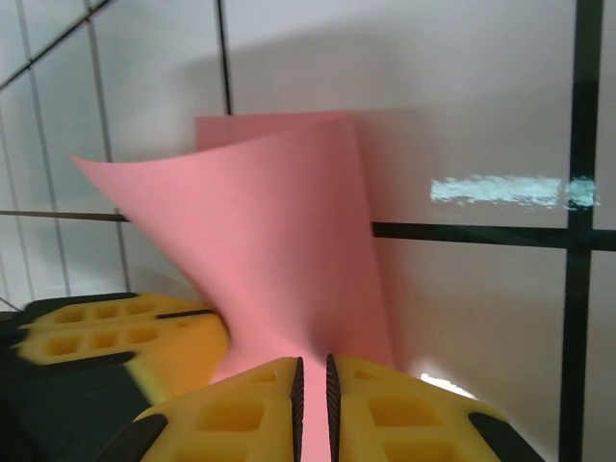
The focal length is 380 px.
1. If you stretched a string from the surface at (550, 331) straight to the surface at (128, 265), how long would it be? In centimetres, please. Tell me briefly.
Approximately 19.1 cm.
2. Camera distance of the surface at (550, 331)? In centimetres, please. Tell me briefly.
Around 7.8 cm.
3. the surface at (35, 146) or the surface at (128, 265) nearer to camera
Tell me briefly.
I'd say the surface at (128, 265).
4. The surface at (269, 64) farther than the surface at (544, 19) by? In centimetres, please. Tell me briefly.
4.5 cm behind.
